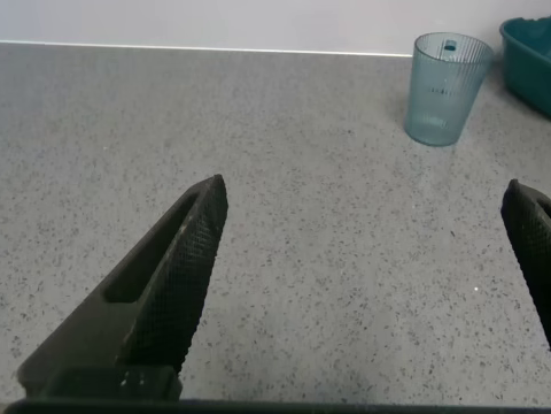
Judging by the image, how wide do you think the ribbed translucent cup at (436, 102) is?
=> 7.2 centimeters.
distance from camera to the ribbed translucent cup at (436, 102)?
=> 40.7 centimeters.
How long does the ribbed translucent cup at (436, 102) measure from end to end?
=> 13.0 centimeters.
